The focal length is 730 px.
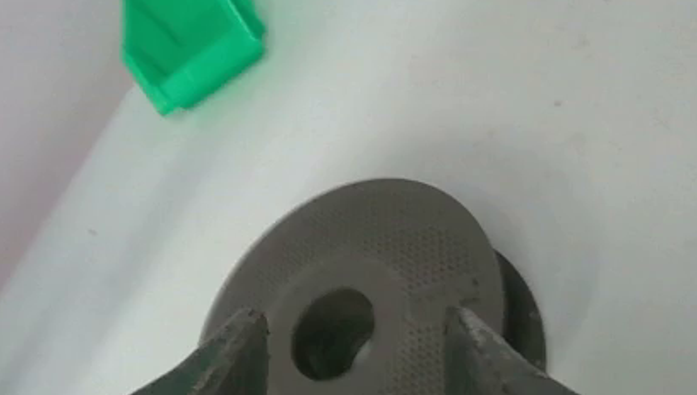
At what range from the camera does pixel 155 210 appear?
67.6 cm

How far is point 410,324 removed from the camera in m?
0.369

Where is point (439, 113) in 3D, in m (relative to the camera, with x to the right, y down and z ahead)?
(0.067, -0.061, 0.539)

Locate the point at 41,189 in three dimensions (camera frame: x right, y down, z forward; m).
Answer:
(-0.350, -0.008, 0.838)

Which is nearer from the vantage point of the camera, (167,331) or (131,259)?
(167,331)

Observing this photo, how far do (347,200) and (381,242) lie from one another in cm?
4.5

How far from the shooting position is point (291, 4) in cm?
73.9

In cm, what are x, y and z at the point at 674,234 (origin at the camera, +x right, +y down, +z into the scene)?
(17.5, 2.0, 38.9)

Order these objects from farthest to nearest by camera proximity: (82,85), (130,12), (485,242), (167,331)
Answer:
(82,85)
(130,12)
(167,331)
(485,242)

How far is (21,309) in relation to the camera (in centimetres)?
71.7

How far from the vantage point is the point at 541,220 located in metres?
0.440

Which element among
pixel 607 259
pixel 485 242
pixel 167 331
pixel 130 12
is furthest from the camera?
pixel 130 12

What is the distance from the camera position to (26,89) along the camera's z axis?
81.5 cm

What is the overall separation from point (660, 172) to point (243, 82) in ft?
1.365

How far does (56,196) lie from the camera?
85.1 cm

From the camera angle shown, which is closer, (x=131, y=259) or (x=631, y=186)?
(x=631, y=186)

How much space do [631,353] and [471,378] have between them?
29.6cm

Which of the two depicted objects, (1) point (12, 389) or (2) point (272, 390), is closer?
(2) point (272, 390)

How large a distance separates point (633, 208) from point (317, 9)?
1.306 feet

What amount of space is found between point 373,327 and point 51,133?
57.2 cm

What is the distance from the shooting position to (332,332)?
422mm

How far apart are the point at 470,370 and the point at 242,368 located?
0.034m

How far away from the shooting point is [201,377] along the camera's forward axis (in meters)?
0.103
